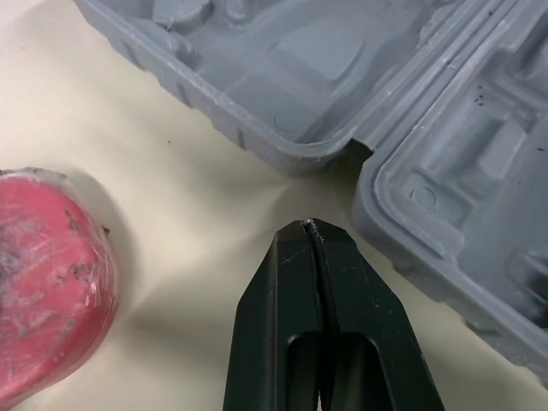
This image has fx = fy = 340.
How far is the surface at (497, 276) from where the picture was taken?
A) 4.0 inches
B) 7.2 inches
A)
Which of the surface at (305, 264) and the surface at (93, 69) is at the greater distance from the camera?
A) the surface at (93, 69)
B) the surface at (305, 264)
A)
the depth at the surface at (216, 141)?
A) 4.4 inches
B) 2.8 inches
A)
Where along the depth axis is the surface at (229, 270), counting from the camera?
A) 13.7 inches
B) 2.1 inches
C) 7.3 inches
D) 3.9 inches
D)
